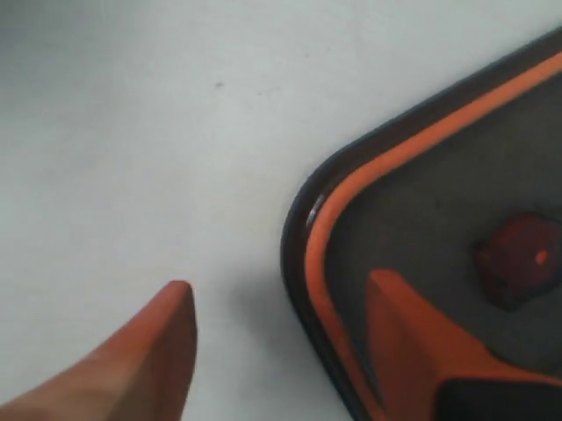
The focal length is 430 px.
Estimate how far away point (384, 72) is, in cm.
15.2
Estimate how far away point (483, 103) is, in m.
0.152
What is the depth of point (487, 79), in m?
0.155
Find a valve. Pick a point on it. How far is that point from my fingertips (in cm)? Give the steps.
Where the fingertips would meet: pixel (285, 313), depth ~ 12.0 cm
Valve: pixel (518, 260), depth ~ 17.4 cm
Ahead = object depth - fingertip depth = 17.4 - 12.0 = 5.4 cm
Right of the fingertips ~ 9.4 cm
Down from the fingertips ~ -0.7 cm
Distance = sqrt(ahead**2 + right**2 + down**2) = sqrt(5.4**2 + 9.4**2 + (-0.7)**2) = 10.9 cm
